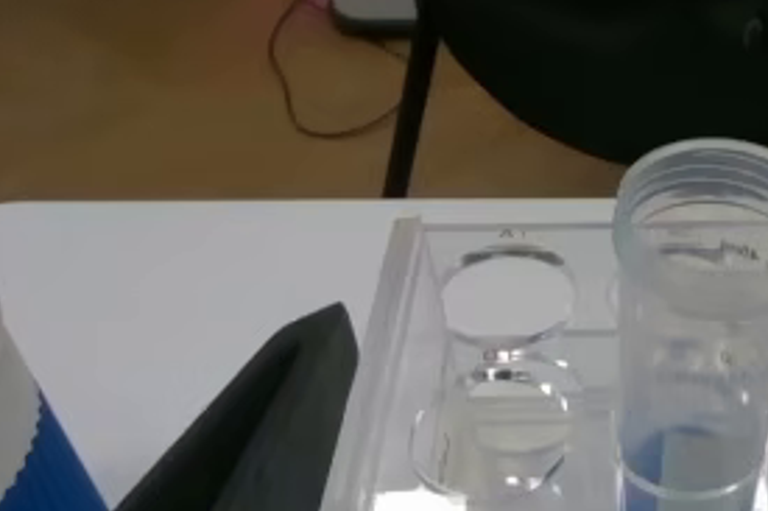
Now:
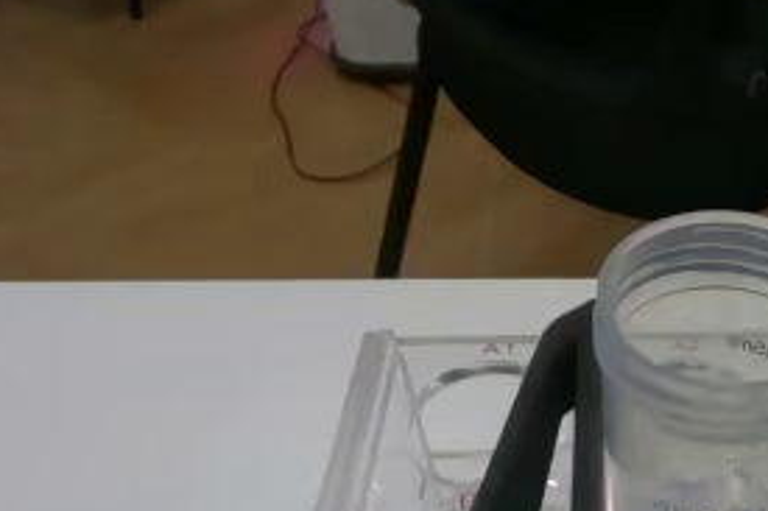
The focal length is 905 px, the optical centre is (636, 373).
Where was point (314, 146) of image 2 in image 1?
[312, 101]
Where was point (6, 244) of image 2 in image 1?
[9, 199]
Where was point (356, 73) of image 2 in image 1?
[353, 29]
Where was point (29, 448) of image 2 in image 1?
[80, 346]
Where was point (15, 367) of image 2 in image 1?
[62, 276]
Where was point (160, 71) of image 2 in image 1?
[157, 26]
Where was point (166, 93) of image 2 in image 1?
[163, 49]
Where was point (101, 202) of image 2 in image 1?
[102, 157]
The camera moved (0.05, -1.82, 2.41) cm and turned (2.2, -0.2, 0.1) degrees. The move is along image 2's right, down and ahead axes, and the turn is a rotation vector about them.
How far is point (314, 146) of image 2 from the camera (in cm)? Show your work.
In image 1: (312, 101)
Lens distortion: small
Without the rotation = (312, 101) rotated by (-2.2, 0.2, -0.1) degrees = (319, 139)
Disparity in y = 139 - 146 = -7 px, too small to triangulate
Estimated depth ≈ 160.2 cm
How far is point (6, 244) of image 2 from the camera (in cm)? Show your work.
In image 1: (9, 199)
Lens distortion: too large to triangulate
Estimated depth ≈ 142.0 cm
